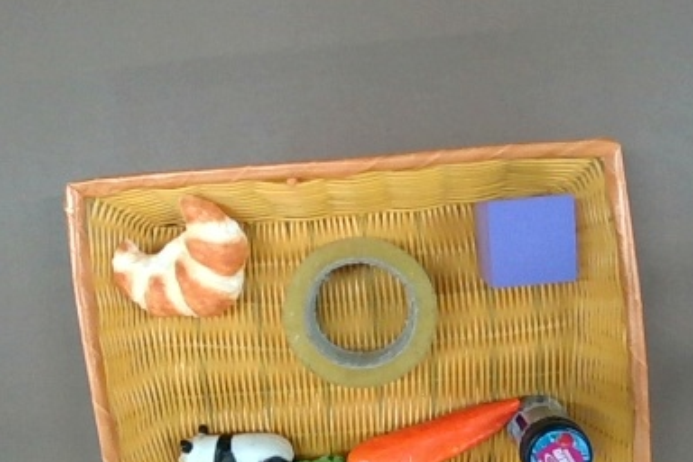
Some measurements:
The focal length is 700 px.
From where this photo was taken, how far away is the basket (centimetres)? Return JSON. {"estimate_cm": 56.3}
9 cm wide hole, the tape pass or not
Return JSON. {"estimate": false}
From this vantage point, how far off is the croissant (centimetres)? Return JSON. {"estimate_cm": 50.9}
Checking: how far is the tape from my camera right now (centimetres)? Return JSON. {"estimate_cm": 52.0}
